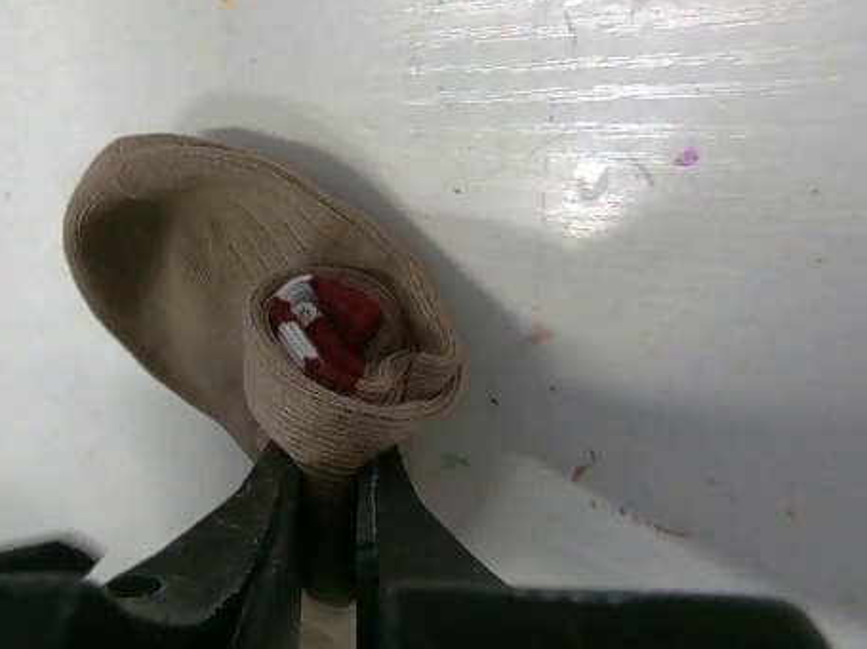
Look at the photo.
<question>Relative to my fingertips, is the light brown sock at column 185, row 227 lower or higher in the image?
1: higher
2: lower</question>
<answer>1</answer>
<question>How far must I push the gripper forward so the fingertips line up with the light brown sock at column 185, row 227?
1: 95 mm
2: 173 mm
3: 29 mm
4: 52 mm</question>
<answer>4</answer>
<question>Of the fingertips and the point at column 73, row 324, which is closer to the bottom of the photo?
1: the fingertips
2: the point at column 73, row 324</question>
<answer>1</answer>
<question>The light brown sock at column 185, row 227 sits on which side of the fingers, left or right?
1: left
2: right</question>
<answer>1</answer>
